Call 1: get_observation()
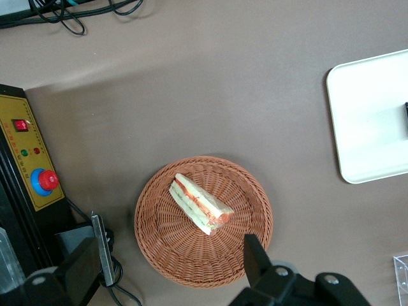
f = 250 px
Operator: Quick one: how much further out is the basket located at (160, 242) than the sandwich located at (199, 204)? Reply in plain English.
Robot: Relative to the camera, the basket located at (160, 242) is deeper than the sandwich located at (199, 204) by 9.4 centimetres.
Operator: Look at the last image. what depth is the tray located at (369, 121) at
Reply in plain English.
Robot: The range from the camera to the tray located at (369, 121) is 54.2 centimetres.
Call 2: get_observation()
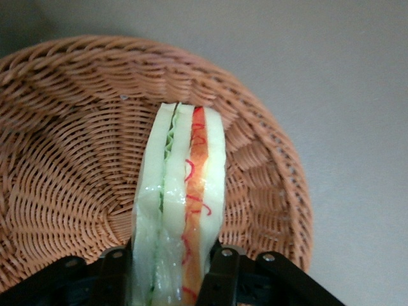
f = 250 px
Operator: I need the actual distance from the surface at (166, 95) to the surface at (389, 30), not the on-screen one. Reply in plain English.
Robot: Taking depth into account, the surface at (166, 95) and the surface at (389, 30) are 20.5 centimetres apart.
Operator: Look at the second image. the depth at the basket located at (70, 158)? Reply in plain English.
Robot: From where the picture was taken, the basket located at (70, 158) is about 20.7 centimetres away.
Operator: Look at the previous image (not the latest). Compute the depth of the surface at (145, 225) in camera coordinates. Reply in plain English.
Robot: The depth of the surface at (145, 225) is 53.7 centimetres.
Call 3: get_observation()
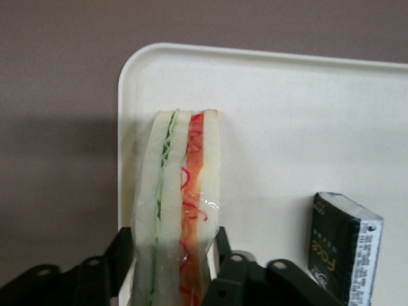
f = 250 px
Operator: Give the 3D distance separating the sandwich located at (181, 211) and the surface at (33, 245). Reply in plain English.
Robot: The sandwich located at (181, 211) and the surface at (33, 245) are 15.8 centimetres apart.
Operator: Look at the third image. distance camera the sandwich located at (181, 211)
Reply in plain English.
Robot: The sandwich located at (181, 211) is at a depth of 14.1 centimetres.
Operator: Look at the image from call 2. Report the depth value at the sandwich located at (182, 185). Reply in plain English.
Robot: The sandwich located at (182, 185) has a depth from the camera of 12.9 centimetres.
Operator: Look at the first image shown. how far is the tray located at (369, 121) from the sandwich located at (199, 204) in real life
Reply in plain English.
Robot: A string stretched from the sandwich located at (199, 204) to the tray located at (369, 121) would measure 41.7 centimetres.
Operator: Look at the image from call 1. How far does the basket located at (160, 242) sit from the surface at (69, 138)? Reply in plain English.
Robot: The Euclidean distance from the surface at (69, 138) to the basket located at (160, 242) measures 31.5 centimetres.
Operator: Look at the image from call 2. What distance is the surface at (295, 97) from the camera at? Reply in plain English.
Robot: The surface at (295, 97) lies at roughly 22.2 centimetres from the camera.
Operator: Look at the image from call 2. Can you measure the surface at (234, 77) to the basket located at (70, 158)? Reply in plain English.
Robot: The vector from the surface at (234, 77) to the basket located at (70, 158) has a length of 15.0 centimetres.
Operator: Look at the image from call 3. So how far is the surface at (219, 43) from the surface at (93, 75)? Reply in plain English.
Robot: The actual distance between the surface at (219, 43) and the surface at (93, 75) is close to 10.2 centimetres.
